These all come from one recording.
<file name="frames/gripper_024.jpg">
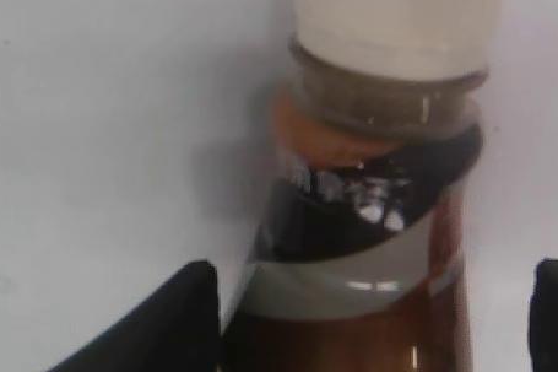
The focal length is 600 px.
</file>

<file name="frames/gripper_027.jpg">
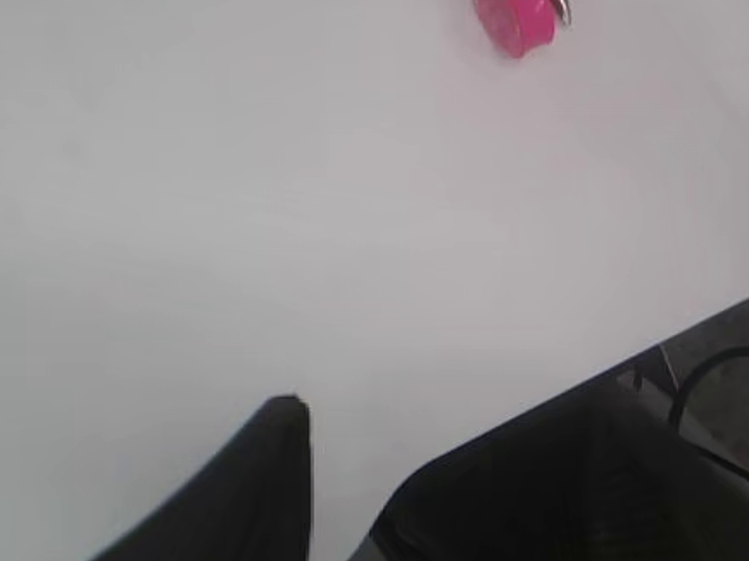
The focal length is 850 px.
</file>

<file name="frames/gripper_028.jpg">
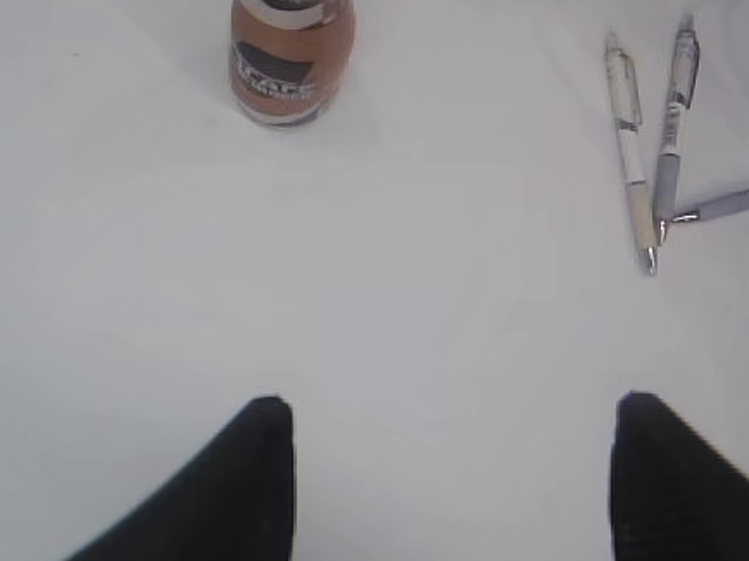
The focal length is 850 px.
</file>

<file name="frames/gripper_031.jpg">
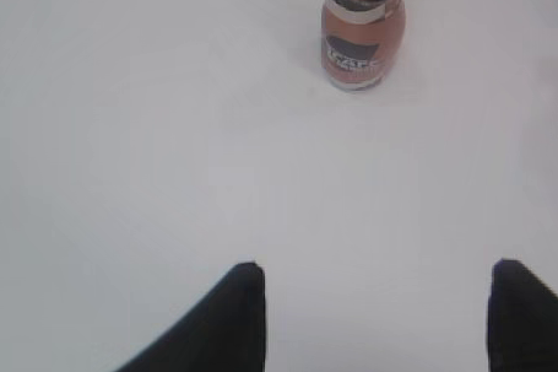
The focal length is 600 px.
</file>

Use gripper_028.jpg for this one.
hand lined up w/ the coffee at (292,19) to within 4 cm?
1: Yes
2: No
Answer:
2
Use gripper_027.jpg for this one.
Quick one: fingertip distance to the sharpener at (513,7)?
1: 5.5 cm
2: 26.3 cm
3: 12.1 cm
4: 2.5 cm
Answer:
2
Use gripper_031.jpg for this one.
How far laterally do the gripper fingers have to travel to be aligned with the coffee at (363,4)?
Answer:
left by 0.5 cm
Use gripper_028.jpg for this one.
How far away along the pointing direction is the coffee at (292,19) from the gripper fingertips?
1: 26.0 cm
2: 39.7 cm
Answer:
1
